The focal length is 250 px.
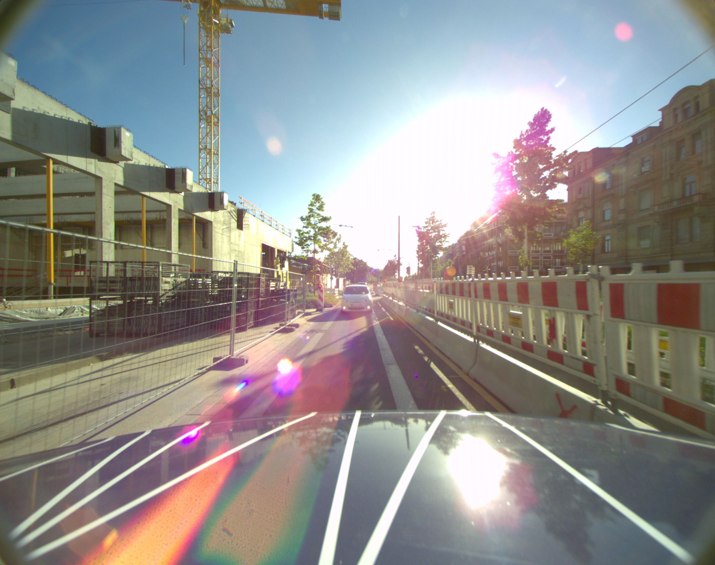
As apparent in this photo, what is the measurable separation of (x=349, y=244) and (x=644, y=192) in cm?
3690

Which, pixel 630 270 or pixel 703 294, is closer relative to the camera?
pixel 703 294

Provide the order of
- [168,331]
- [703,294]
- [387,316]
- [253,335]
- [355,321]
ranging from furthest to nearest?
[703,294] → [387,316] → [355,321] → [253,335] → [168,331]

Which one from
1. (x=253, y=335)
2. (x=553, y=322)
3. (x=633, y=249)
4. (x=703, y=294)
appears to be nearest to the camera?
(x=553, y=322)

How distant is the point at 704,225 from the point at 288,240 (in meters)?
40.7

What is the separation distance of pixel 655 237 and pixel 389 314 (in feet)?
106

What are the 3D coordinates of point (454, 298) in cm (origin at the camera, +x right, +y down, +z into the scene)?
(198, 28, 521)

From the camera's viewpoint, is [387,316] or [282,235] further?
[282,235]

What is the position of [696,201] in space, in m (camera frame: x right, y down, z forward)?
(29.09, -7.18, 21.62)

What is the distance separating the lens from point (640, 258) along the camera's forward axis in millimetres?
27148

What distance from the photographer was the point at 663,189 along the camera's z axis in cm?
2491

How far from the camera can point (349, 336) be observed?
26.3ft

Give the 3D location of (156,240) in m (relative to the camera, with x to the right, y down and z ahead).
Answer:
(-17.32, -3.82, 21.49)

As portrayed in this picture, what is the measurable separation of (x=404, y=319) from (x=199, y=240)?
63.4 ft

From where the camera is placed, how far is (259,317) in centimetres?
929

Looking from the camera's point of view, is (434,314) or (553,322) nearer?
(553,322)

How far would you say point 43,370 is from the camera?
435 cm

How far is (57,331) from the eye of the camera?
295 inches

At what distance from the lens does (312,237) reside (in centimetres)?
1972

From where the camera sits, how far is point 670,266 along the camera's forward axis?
24.4 metres

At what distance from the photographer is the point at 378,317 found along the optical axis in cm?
1178

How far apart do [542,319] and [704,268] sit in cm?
3403

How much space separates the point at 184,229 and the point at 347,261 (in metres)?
26.2
